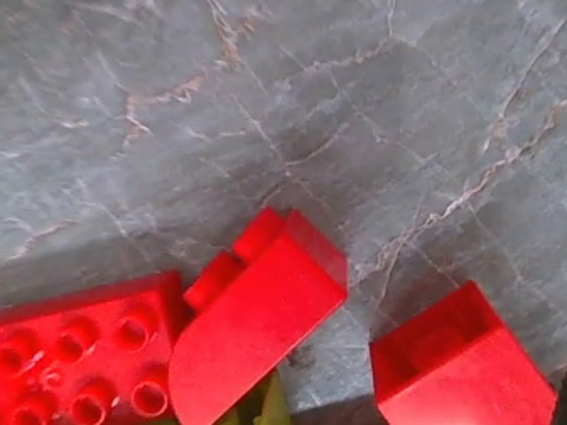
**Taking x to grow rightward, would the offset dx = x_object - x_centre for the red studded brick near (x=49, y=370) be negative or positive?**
Negative

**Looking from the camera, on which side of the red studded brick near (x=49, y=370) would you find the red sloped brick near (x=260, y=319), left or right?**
Right

